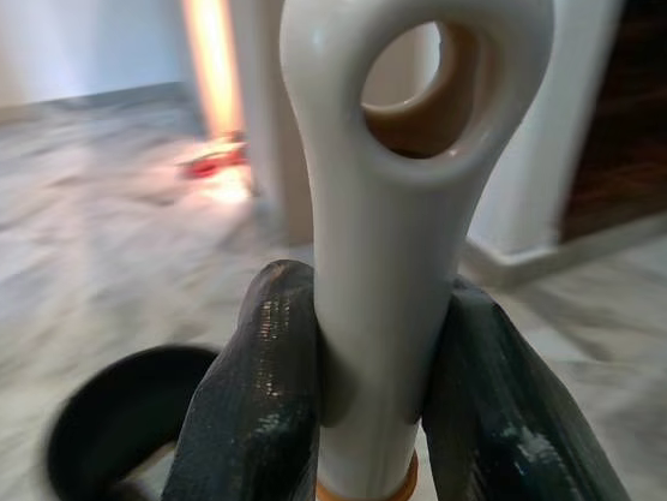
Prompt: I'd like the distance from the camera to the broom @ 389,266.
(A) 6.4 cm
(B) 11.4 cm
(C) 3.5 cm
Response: (A) 6.4 cm

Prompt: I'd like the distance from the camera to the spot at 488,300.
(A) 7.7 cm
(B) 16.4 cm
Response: (A) 7.7 cm

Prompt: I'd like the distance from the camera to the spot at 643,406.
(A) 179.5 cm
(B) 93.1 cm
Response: (B) 93.1 cm

